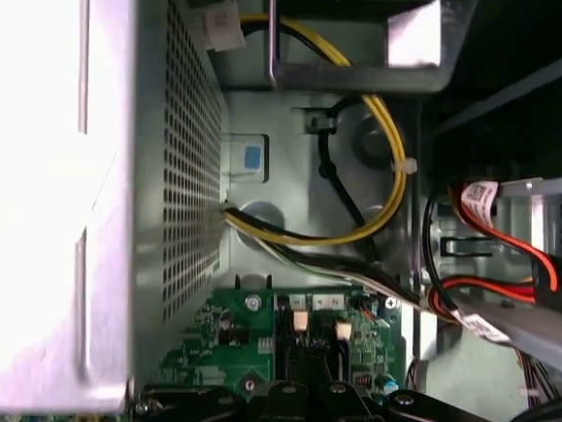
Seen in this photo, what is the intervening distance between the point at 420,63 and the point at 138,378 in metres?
0.071

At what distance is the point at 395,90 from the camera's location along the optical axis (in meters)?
0.064

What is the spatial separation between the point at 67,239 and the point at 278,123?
167 mm

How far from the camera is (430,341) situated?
0.210m

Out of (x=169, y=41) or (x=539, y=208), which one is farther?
(x=539, y=208)

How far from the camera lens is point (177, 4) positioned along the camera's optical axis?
0.089 metres

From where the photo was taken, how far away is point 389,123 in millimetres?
134

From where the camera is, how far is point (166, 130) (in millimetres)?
82

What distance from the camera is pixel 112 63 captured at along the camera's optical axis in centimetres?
5.9

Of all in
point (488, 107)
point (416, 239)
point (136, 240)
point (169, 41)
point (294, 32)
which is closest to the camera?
point (136, 240)

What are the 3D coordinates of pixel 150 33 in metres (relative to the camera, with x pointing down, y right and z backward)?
(-0.032, -0.023, -0.068)

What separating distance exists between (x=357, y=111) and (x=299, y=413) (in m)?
0.168

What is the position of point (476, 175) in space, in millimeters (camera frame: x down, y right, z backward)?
(-13, 73, -143)

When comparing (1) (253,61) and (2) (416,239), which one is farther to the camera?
(2) (416,239)

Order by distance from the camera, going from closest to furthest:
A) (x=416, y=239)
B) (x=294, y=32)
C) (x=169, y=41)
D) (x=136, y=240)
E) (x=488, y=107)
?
(x=136, y=240), (x=169, y=41), (x=294, y=32), (x=488, y=107), (x=416, y=239)

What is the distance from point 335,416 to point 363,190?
0.474 feet

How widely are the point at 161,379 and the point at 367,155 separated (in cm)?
16.3

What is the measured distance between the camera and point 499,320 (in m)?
0.133

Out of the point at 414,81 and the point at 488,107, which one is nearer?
the point at 414,81

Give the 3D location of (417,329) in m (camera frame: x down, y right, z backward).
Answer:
(0.065, 0.075, -0.211)

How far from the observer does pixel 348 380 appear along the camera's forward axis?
189 mm

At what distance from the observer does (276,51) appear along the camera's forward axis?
63 mm

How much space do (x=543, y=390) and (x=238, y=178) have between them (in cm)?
17.4
